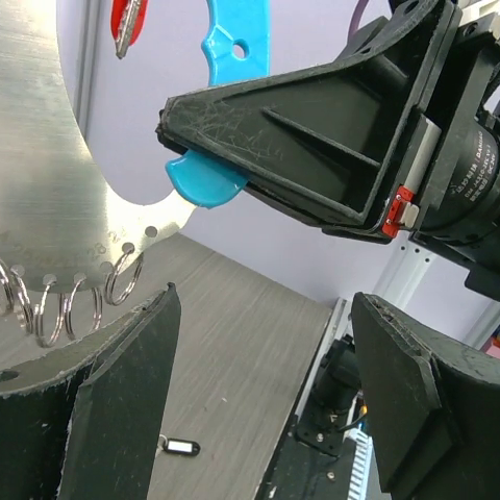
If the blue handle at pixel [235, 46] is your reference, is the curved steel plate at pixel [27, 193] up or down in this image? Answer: down
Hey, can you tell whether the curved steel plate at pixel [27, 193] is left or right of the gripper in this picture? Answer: left
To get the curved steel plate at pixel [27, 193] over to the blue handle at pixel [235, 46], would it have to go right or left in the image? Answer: right
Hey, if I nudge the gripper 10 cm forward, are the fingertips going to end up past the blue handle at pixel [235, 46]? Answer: yes
